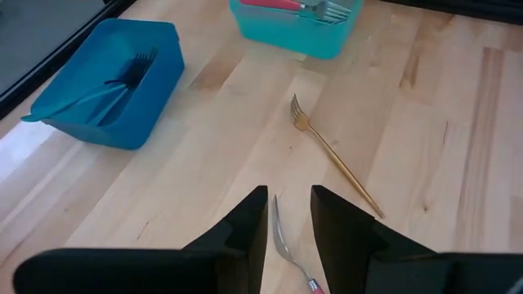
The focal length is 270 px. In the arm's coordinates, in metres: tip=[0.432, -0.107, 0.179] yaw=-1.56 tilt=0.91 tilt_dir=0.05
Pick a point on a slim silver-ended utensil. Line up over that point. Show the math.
Slim silver-ended utensil: at (282, 249)
Going straight down, the gripper lands at: (284, 265)
Gap right in the picture ≈ -0.002 m
Gap up in the picture ≈ 0.015 m
Picture right, in the arm's axes = (cos(yaw), sin(yaw)) = (cos(-1.56), sin(-1.56)) = (0.011, -1.000)
Picture up, in the arm's axes = (-sin(yaw), cos(yaw)) = (1.000, 0.011)
Move = gap right × picture right + gap up × picture up = -0.002 × (0.011, -1.000) + 0.015 × (1.000, 0.011) = (0.015, 0.002) m
Goal = tip + move = (0.432, -0.107) + (0.015, 0.002) = (0.447, -0.105) m
Length of the move = √(0.015² + 0.002²) = 0.015 m
Lined up before the move (within 0.02 m)? 0.015 < 0.02, so yes
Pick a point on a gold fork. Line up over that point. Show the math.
Gold fork: at (302, 123)
Going straight down, the gripper lands at: (284, 265)
Gap right in the picture ≈ 0.029 m
Gap up in the picture ≈ 0.168 m
Picture right, in the arm's axes = (cos(yaw), sin(yaw)) = (cos(-1.56), sin(-1.56)) = (0.011, -1.000)
Picture up, in the arm's axes = (-sin(yaw), cos(yaw)) = (1.000, 0.011)
Move = gap right × picture right + gap up × picture up = 0.029 × (0.011, -1.000) + 0.168 × (1.000, 0.011) = (0.168, -0.027) m
Goal = tip + move = (0.432, -0.107) + (0.168, -0.027) = (0.600, -0.134) m
Length of the move = √(0.168² + (-0.027)²) = 0.170 m
Lined up before the move (within 0.02 m)? 0.170 ≥ 0.02, so no
